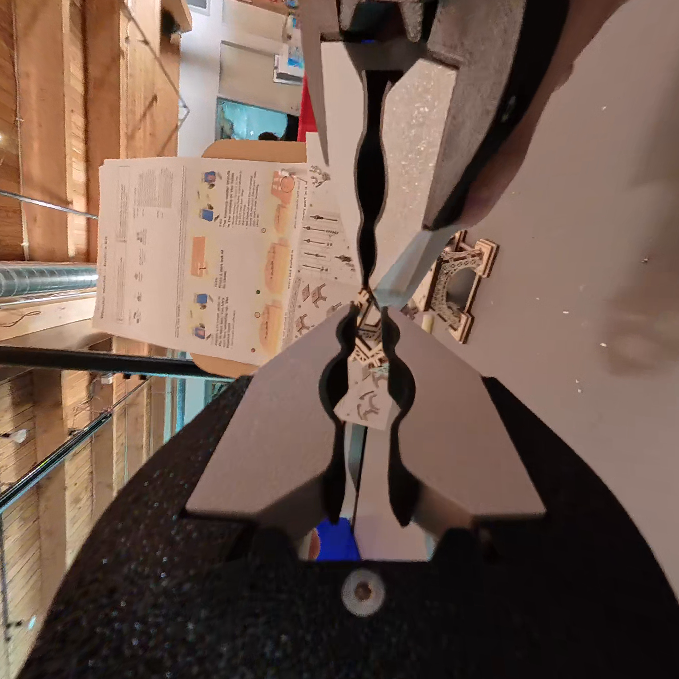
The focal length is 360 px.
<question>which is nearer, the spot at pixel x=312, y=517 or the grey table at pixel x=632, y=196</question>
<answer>the spot at pixel x=312, y=517</answer>
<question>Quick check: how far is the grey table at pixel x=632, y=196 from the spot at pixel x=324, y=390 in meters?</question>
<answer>approximately 0.172 metres</answer>
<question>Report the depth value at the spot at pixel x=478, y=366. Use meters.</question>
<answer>approximately 0.272 metres</answer>
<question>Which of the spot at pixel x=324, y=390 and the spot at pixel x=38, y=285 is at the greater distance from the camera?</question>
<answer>the spot at pixel x=38, y=285</answer>
